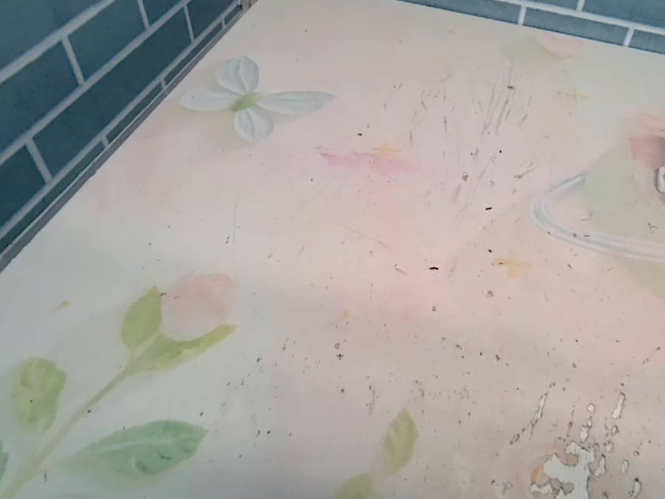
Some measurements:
- What's the depth to the spot at pixel 500,228 (cm)? Return JSON.
- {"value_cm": 34}
- Let me know the depth of the pastel floral table located at 368,278. Answer in cm. Return JSON.
- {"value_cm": 32}
- Tell me: the spot at pixel 598,332 or the spot at pixel 190,224, which is nearer the camera? Return JSON.
- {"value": "spot at pixel 598,332"}
- Please give distance of the spot at pixel 100,487 from the pastel floral table located at 368,278. Answer in cm. Return JSON.
- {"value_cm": 16}
- How far is the spot at pixel 190,224 to the spot at pixel 500,228 (cm)? Return JSON.
- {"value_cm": 20}
